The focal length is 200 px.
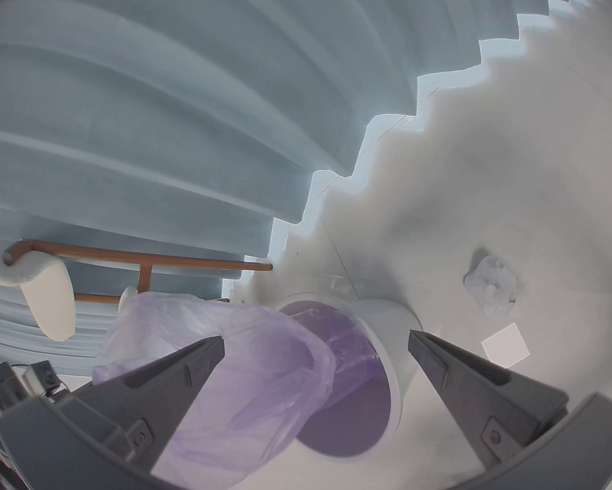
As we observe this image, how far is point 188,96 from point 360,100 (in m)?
0.374

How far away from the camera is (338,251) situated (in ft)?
1.724

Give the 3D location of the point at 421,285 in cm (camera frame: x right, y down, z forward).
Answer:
(23.5, 8.4, 36.7)

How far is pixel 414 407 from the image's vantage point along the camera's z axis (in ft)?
1.051

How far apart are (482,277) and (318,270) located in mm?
400

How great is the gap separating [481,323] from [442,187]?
281 mm

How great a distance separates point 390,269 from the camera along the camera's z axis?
42.1 cm

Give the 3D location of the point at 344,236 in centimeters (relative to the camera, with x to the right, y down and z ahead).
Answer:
(10.0, -2.2, 52.2)

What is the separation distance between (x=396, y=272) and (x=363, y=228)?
13.7 centimetres

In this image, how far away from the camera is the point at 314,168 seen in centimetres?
55.2

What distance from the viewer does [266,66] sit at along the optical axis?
0.829ft

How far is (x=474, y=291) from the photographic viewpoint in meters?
0.273

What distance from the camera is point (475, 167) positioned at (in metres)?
0.312

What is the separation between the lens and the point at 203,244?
52.1 centimetres

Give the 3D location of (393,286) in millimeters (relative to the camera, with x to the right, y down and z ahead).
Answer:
(191, 92, 409)

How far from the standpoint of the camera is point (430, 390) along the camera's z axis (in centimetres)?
31.0

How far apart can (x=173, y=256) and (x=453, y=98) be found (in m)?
0.815

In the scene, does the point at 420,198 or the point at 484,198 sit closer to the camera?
the point at 484,198

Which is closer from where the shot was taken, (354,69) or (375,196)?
(354,69)

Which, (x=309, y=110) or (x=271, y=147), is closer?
(x=309, y=110)

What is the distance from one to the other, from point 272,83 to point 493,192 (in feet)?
1.476
